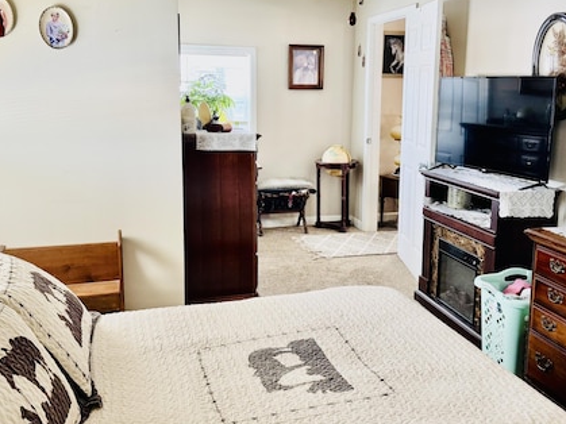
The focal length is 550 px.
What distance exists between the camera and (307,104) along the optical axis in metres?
6.02

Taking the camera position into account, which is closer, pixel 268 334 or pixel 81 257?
pixel 268 334

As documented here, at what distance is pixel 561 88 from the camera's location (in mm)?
3007

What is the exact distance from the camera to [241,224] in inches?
149

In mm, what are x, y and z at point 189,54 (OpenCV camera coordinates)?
(-966, -1634, 5637)

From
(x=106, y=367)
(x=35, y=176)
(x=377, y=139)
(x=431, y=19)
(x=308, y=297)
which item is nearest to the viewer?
(x=106, y=367)

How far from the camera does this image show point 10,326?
1.40 meters

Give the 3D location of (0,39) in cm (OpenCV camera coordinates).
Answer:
(-158, -96, 306)

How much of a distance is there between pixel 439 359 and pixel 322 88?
4.63m

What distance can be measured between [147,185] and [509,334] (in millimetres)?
2226

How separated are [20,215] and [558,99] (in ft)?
10.5

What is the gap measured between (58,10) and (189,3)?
104 inches

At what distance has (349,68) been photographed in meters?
6.03

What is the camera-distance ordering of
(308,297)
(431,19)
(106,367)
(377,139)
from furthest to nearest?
(377,139) → (431,19) → (308,297) → (106,367)

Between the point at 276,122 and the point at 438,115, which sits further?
the point at 276,122

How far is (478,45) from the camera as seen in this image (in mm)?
3778

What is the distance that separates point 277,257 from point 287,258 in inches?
3.7

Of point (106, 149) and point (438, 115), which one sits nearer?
point (106, 149)

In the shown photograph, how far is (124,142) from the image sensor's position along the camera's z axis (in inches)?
131

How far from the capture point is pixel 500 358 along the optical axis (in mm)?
2934

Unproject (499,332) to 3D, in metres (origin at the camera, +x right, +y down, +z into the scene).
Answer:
(1.15, 0.64, 2.94)

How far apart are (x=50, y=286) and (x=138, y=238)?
1.69 m

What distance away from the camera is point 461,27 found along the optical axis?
3.95m
